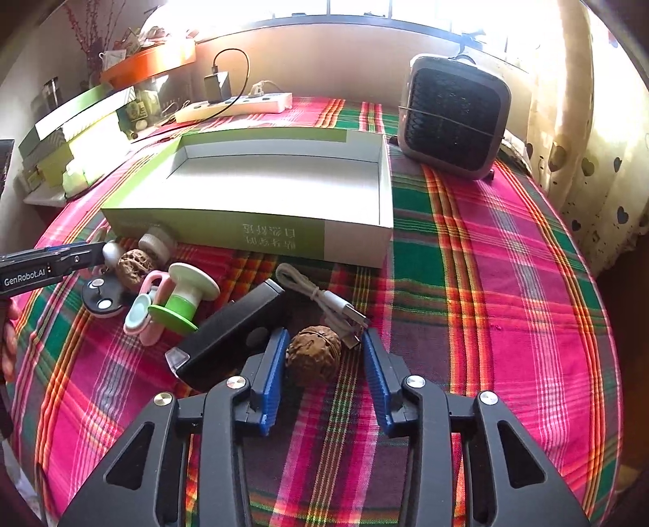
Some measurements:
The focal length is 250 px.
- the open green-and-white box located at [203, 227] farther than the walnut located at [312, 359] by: 5 cm
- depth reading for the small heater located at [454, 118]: 19 cm
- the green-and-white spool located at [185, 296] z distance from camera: 12 cm
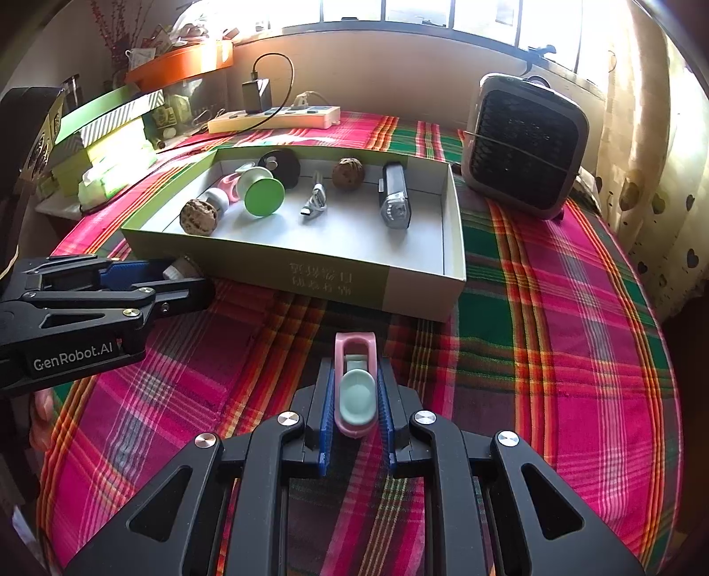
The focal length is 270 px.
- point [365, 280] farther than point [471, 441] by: 6 cm
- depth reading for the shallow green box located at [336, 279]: 14 cm
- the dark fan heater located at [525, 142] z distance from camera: 18 cm
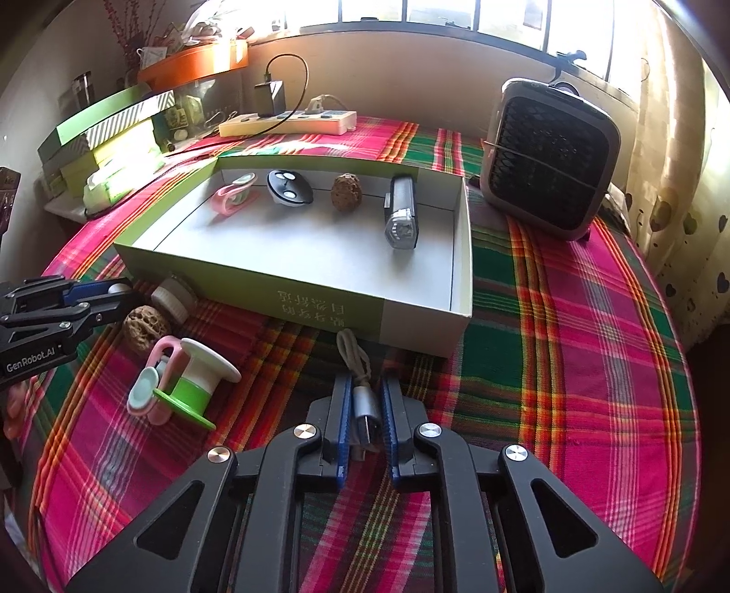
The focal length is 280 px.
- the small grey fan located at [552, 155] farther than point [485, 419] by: 5 cm
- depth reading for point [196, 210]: 22 cm
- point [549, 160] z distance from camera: 16 cm
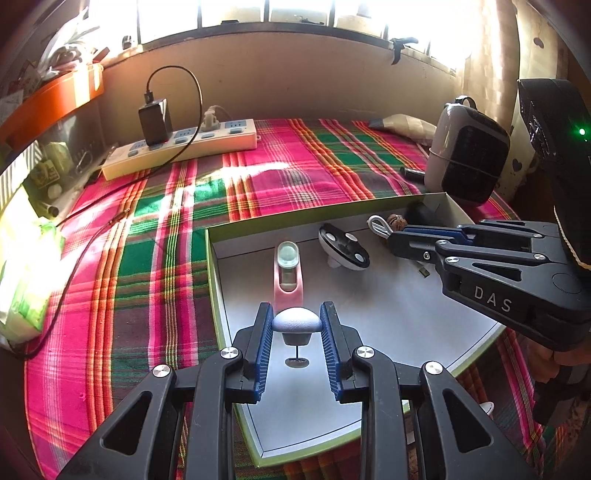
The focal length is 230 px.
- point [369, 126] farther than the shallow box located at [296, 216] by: 24 cm
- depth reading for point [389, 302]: 16 cm
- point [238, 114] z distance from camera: 42 cm
